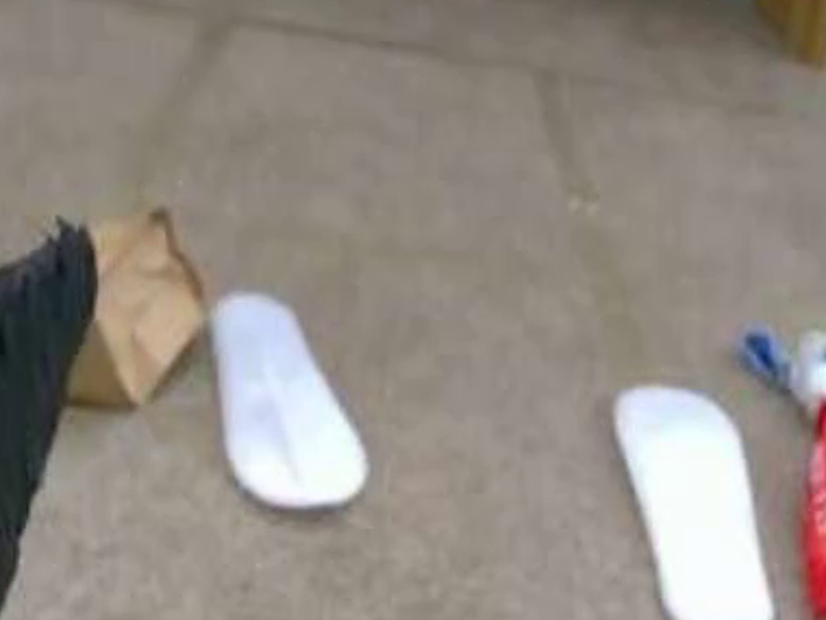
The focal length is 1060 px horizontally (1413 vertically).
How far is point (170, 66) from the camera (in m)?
1.506
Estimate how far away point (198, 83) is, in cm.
146.2
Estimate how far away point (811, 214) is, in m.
1.428
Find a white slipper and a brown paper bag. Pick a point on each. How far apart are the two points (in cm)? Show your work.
White slipper: pixel (294, 455), depth ~ 84.2 cm
Brown paper bag: pixel (151, 292), depth ~ 91.8 cm
Gap in the image plane ~ 16.6 cm
Depth gap = 91.8 - 84.2 = 7.6 cm
Total distance = sqrt(gap in the image plane**2 + depth gap**2) = sqrt(16.6**2 + 7.6**2) = 18.3 cm
